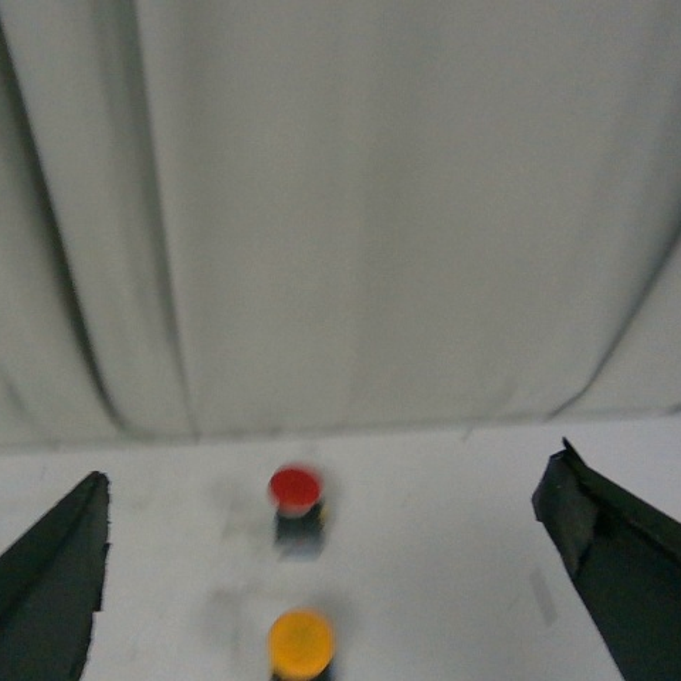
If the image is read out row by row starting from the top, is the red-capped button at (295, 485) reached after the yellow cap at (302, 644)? no
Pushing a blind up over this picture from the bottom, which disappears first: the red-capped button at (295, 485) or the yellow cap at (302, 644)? the yellow cap
